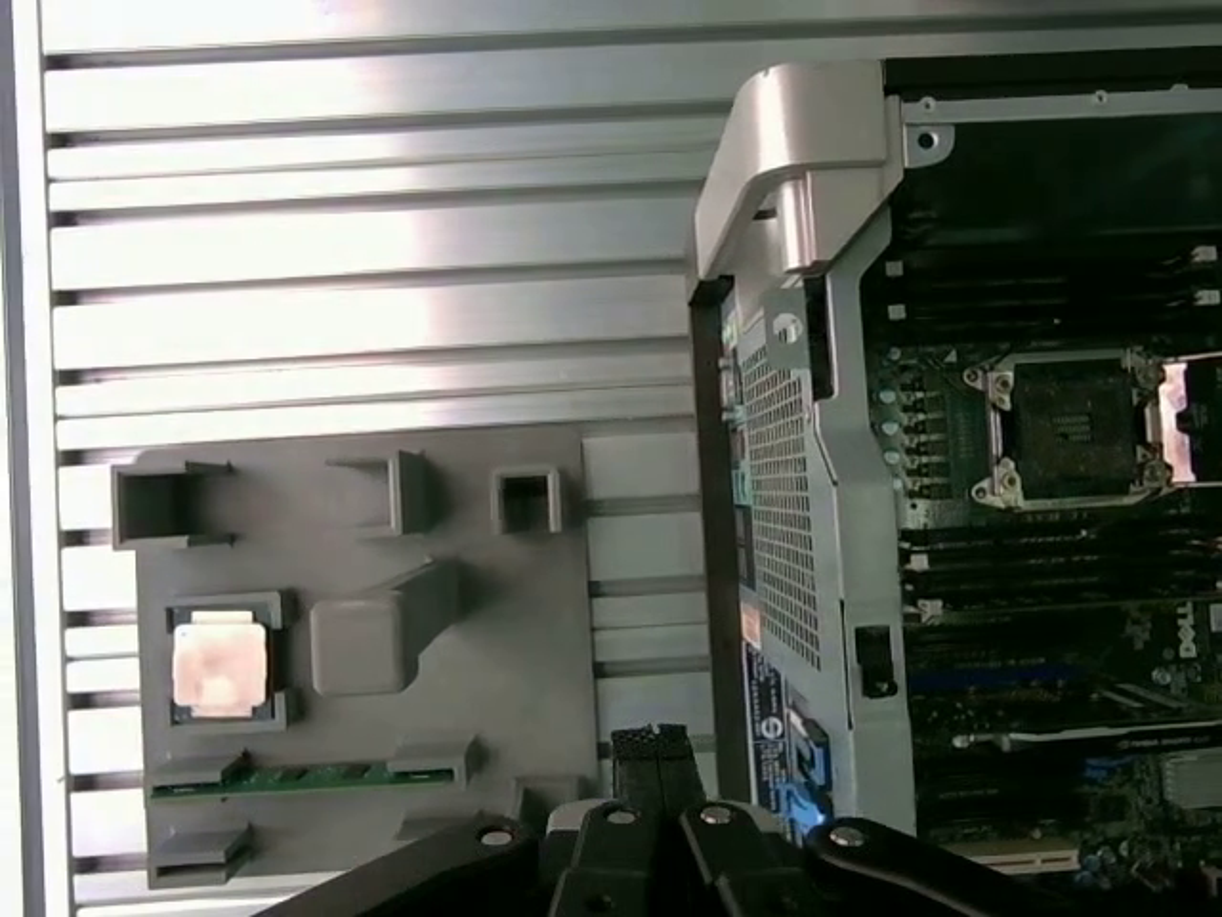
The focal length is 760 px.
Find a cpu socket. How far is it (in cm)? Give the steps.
Location: (1075, 425)
Edges: (988, 435), (1159, 424)
Size in the image = √((1159 - 988)² + (435 - 424)²) = 171 px
True size ≈ 8.3 cm
Distance from the camera = focal length · true size / size in the image = 760 · 8.3 / 171 = 36.9 cm
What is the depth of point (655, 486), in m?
0.378
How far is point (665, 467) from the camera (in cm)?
37.8
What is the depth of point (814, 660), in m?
0.239
